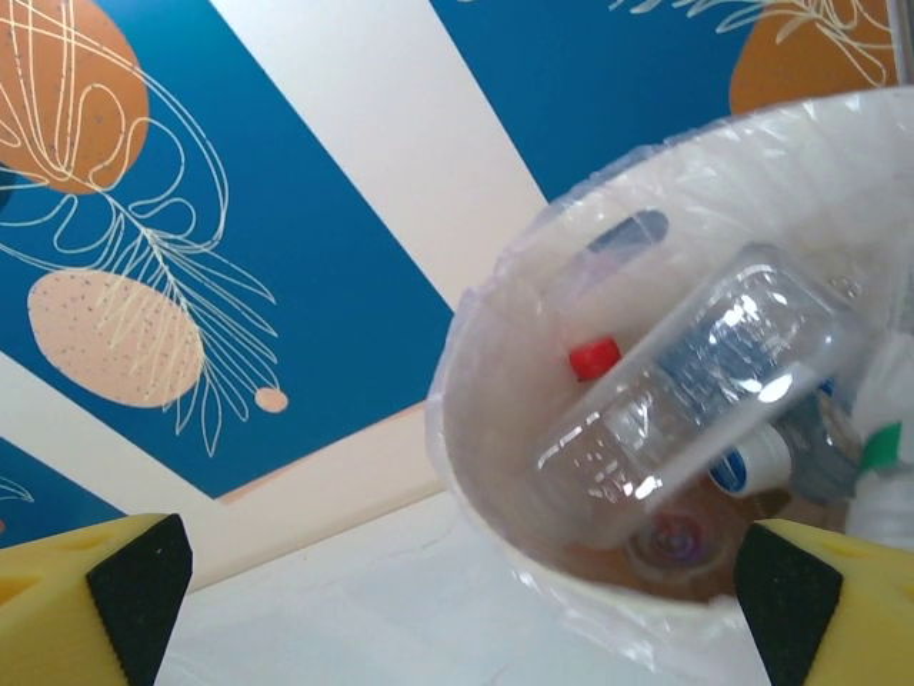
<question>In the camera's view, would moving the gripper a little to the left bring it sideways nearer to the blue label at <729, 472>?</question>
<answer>no</answer>
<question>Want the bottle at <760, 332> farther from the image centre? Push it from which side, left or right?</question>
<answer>left</answer>
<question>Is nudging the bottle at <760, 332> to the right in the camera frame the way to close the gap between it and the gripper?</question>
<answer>no</answer>
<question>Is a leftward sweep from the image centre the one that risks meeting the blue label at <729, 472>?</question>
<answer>no</answer>
